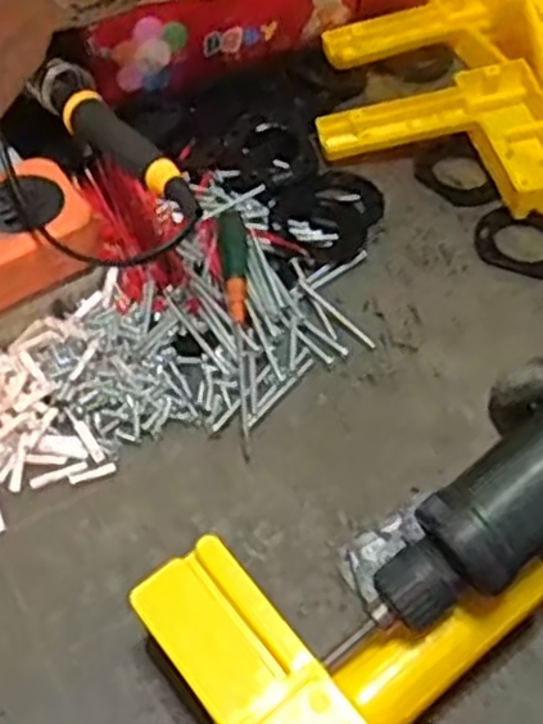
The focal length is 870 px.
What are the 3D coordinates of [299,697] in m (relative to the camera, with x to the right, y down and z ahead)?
(0.010, 0.121, 0.313)

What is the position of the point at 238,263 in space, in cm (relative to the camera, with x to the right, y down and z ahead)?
(-1.8, -5.4, 48.4)

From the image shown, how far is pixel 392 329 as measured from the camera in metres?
0.48

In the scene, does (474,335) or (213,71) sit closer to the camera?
(474,335)

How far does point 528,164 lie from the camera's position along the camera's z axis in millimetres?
560

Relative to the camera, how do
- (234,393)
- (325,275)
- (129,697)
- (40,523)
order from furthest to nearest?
(325,275), (234,393), (40,523), (129,697)

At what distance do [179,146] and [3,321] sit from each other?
0.547 feet

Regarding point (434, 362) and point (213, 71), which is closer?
point (434, 362)

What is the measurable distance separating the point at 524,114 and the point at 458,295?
166 mm

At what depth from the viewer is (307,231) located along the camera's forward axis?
51.3 centimetres

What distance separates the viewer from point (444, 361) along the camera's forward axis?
47.0 centimetres

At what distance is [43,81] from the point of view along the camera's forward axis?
0.51m

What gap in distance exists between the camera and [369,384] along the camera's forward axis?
46.0cm

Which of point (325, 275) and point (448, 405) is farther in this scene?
point (325, 275)

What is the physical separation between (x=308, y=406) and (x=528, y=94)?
273mm

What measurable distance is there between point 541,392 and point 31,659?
240 mm

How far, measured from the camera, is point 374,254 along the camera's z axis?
20.22 inches

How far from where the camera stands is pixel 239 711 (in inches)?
12.23

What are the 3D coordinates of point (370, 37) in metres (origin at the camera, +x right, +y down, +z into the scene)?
(0.068, -0.222, 0.601)

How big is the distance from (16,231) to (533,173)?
0.32m

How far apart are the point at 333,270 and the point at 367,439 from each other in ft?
0.36

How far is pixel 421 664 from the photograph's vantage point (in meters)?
0.33

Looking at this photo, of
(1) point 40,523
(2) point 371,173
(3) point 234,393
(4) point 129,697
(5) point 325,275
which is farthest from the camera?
(2) point 371,173
